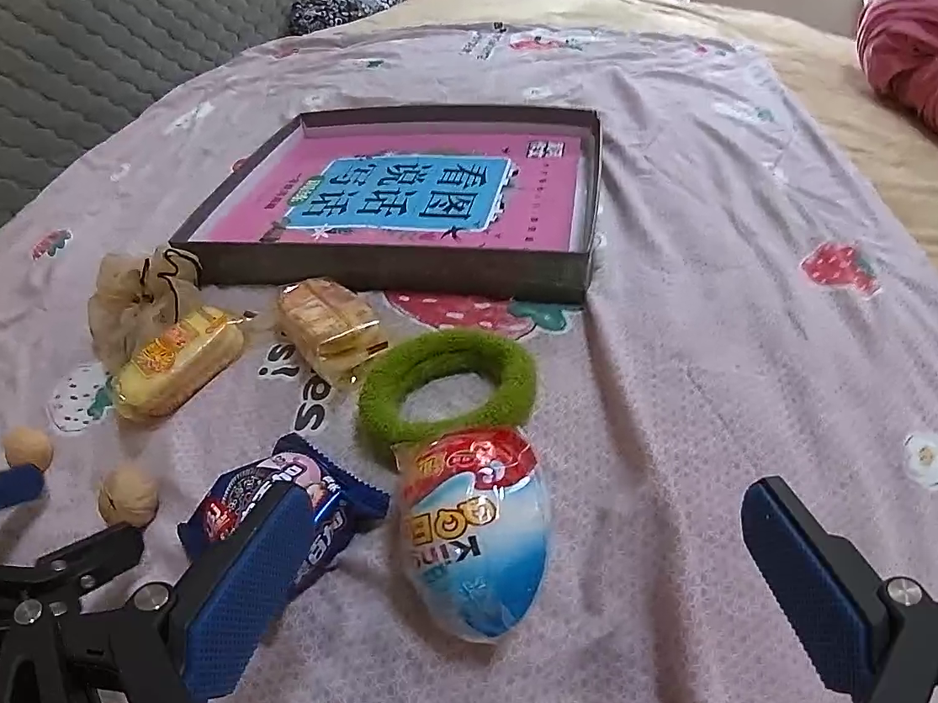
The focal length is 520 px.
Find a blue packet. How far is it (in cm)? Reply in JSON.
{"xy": [347, 507], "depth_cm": 17.3}
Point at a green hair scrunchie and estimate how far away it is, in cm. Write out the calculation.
Position in the image: (407, 367)
Edges: (358, 403), (535, 366)
Apparent span = √((535 − 358)² + (403 − 366)²) = 181 px
Real span ≈ 7.8 cm
Distance from the camera = focal length × real span / apparent span = 520 × 7.8 / 181 = 22.4 cm
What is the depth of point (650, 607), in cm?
16.3
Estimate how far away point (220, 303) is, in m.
0.303
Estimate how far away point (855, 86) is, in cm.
71.9
